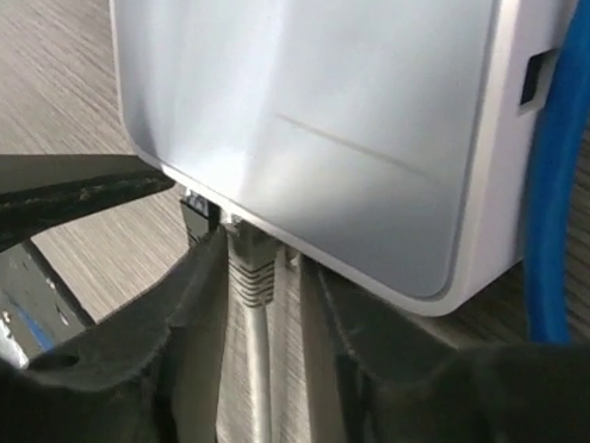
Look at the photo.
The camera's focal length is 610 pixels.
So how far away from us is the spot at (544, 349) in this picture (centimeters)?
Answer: 3.6
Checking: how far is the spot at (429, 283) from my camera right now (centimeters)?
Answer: 9.8
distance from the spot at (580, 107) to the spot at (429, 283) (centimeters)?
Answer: 3.4
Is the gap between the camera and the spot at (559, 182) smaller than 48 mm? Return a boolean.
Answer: False
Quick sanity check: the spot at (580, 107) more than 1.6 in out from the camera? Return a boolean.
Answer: True
